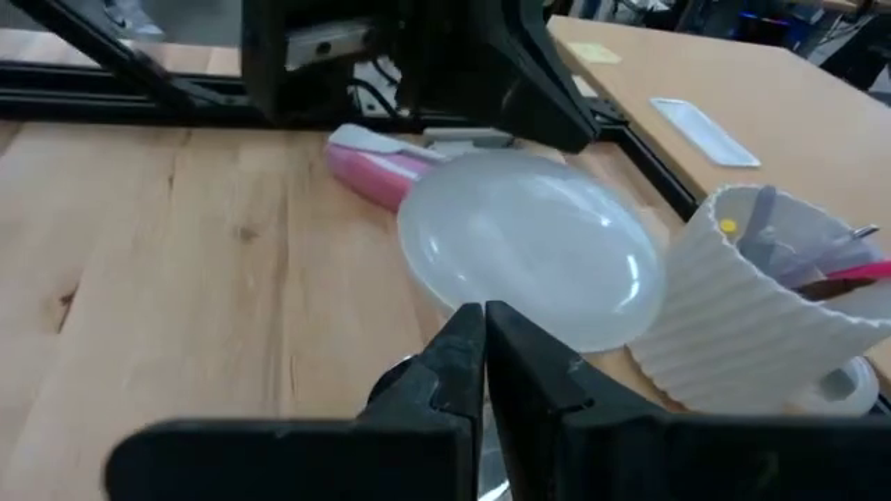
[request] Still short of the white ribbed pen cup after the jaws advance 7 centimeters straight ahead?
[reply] Yes.
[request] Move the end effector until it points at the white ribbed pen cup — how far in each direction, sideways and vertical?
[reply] 15.8 centimeters right, 8.4 centimeters down.
